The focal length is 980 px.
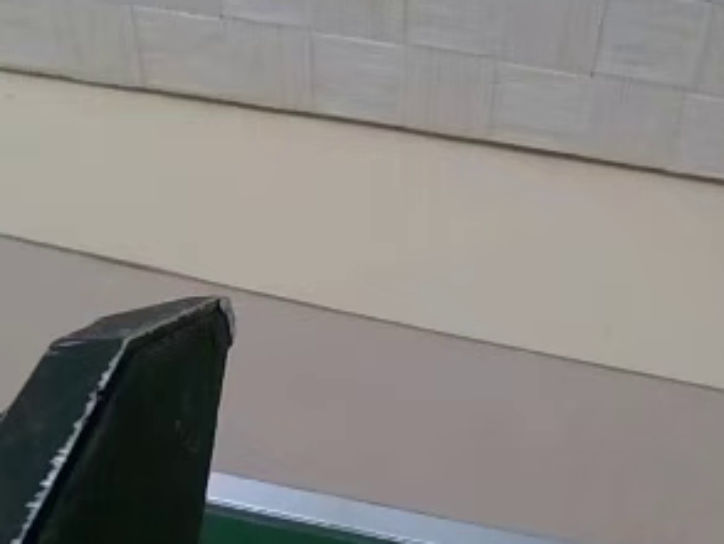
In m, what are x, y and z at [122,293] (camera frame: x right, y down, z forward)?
(-0.063, 0.006, 0.268)

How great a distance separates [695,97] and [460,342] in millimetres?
105

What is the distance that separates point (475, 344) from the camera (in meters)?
0.25

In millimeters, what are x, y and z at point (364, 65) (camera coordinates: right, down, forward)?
(1, -63, 298)

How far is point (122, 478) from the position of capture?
0.07 metres

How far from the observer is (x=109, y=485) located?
0.07m

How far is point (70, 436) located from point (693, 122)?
25.7cm

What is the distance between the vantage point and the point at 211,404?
9.6 centimetres

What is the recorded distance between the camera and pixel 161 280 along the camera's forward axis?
0.892ft

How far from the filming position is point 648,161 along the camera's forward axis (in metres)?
0.30

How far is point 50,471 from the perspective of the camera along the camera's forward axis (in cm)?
6.4

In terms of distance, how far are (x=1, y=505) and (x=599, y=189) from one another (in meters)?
0.26

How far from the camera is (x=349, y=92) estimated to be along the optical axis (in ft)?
1.00

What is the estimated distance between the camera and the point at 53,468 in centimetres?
6.4

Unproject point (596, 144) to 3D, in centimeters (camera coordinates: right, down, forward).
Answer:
(7.3, -4.0, 29.9)

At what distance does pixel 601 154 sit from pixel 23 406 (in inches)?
10.08
